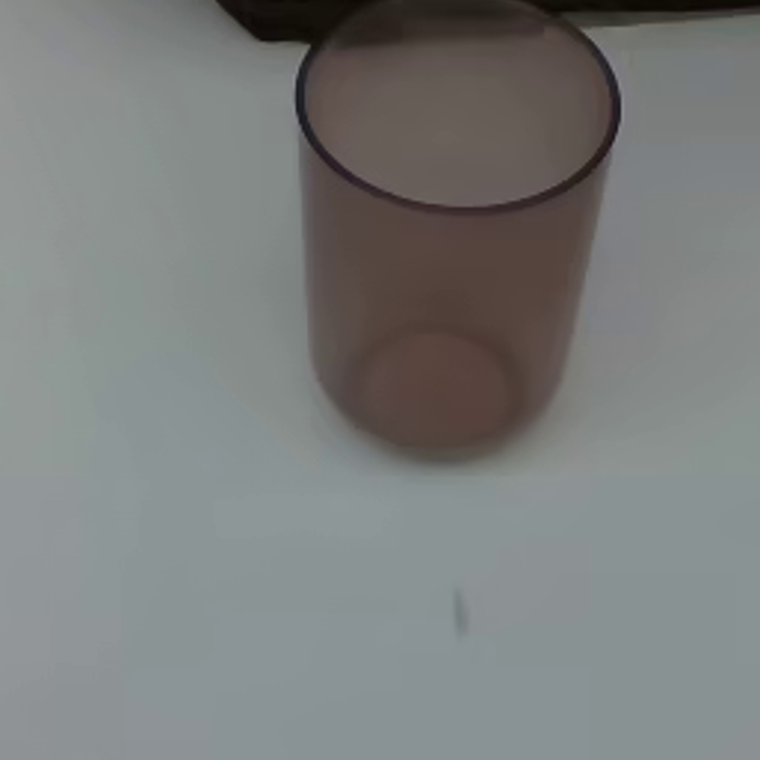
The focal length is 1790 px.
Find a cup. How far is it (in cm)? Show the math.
Pixel: (456, 110)
Endpoints: (306, 223), (592, 223)
Apparent size = 592 - 306 = 286 px
Actual size: about 6.0 cm
Distance = focal length * actual size / apparent size = 1790 * 6.0 / 286 = 37.6 cm
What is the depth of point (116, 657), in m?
0.397
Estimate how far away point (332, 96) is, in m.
0.379
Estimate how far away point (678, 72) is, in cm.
52.4
